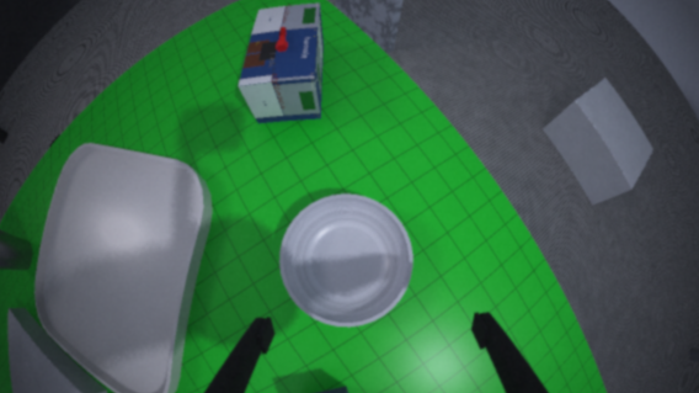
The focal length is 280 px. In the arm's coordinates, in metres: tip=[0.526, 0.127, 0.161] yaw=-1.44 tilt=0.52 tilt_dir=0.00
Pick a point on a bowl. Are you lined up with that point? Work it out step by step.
Bowl: pixel (346, 260)
Going straight down, the gripper lands at: (365, 312)
Offset right in the picture ≈ -0.014 m
Offset up in the picture ≈ 0.042 m
Picture right, in the arm's axes = (cos(yaw), sin(yaw)) = (cos(-1.44), sin(-1.44)) = (0.130, -0.991)
Picture up, in the arm's axes = (-sin(yaw), cos(yaw)) = (0.991, 0.130)
Move = offset right × picture right + offset up × picture up = -0.014 × (0.130, -0.991) + 0.042 × (0.991, 0.130) = (0.040, 0.019) m
Goal = tip + move = (0.526, 0.127) + (0.040, 0.019) = (0.566, 0.146) m
Distance to move = √(0.040² + 0.019²) = 0.044 m
Lined up (within 0.02 m)? 0.044 ≥ 0.02, so no
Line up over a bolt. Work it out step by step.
Bolt: pixel (282, 43)
Going straight down, the gripper lands at: (365, 312)
Offset right in the picture ≈ -0.067 m
Offset up in the picture ≈ 0.214 m
Picture right, in the arm's axes = (cos(yaw), sin(yaw)) = (cos(-1.44), sin(-1.44)) = (0.130, -0.991)
Picture up, in the arm's axes = (-sin(yaw), cos(yaw)) = (0.991, 0.130)
Move = offset right × picture right + offset up × picture up = -0.067 × (0.130, -0.991) + 0.214 × (0.991, 0.130) = (0.203, 0.094) m
Goal = tip + move = (0.526, 0.127) + (0.203, 0.094) = (0.729, 0.221) m
Distance to move = √(0.203² + 0.094²) = 0.224 m
Lined up already (within 0.02 m)? 0.224 ≥ 0.02, so no
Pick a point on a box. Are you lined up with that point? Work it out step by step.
Box: pixel (288, 70)
Going straight down, the gripper lands at: (365, 312)
Offset right in the picture ≈ -0.060 m
Offset up in the picture ≈ 0.188 m
Picture right, in the arm's axes = (cos(yaw), sin(yaw)) = (cos(-1.44), sin(-1.44)) = (0.130, -0.991)
Picture up, in the arm's axes = (-sin(yaw), cos(yaw)) = (0.991, 0.130)
Move = offset right × picture right + offset up × picture up = -0.060 × (0.130, -0.991) + 0.188 × (0.991, 0.130) = (0.179, 0.084) m
Goal = tip + move = (0.526, 0.127) + (0.179, 0.084) = (0.705, 0.211) m
Distance to move = √(0.179² + 0.084²) = 0.198 m
Lined up (within 0.02 m)? 0.198 ≥ 0.02, so no
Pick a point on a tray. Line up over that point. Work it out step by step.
Tray: pixel (123, 266)
Going straight down, the gripper lands at: (365, 312)
Offset right in the picture ≈ -0.253 m
Offset up in the picture ≈ 0.029 m
Picture right, in the arm's axes = (cos(yaw), sin(yaw)) = (cos(-1.44), sin(-1.44)) = (0.130, -0.991)
Picture up, in the arm's axes = (-sin(yaw), cos(yaw)) = (0.991, 0.130)
Move = offset right × picture right + offset up × picture up = -0.253 × (0.130, -0.991) + 0.029 × (0.991, 0.130) = (-0.004, 0.254) m
Goal = tip + move = (0.526, 0.127) + (-0.004, 0.254) = (0.522, 0.381) m
Distance to move = √((-0.004)² + 0.254²) = 0.254 m
Lined up already (within 0.02 m)? 0.254 ≥ 0.02, so no
